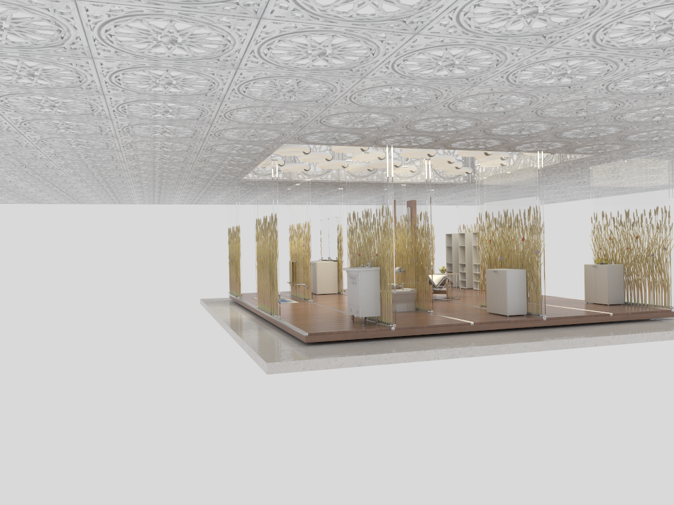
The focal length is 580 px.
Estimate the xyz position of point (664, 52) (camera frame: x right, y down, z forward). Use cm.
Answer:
(290, -177, 518)

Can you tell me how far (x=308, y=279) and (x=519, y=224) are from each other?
4739mm

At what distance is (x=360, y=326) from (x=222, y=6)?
17.2 ft

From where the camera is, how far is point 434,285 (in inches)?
476

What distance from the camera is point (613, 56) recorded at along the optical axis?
525 centimetres

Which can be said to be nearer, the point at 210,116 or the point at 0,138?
the point at 210,116

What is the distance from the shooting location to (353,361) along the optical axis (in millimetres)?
6931

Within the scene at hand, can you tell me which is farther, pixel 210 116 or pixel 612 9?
pixel 210 116

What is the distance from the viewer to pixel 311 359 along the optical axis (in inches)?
267

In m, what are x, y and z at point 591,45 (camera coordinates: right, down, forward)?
(2.15, -1.75, 4.93)

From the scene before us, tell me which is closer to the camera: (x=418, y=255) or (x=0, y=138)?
(x=0, y=138)

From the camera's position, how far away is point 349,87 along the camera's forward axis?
606 centimetres

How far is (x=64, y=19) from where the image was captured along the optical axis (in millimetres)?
4171

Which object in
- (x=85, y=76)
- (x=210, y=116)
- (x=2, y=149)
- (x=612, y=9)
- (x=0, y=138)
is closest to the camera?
(x=612, y=9)

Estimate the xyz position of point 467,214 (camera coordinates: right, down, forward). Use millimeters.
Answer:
(3529, -1040, 15764)

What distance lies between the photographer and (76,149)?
30.7 ft

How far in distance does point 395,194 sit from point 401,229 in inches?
27.9

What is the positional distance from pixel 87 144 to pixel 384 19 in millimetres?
6284

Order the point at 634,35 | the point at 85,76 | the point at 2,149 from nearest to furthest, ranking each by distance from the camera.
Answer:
1. the point at 634,35
2. the point at 85,76
3. the point at 2,149

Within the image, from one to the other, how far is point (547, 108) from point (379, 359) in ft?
12.2

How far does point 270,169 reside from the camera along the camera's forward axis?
31.5 ft

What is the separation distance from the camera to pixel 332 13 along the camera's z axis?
164 inches

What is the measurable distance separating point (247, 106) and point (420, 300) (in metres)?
4.83
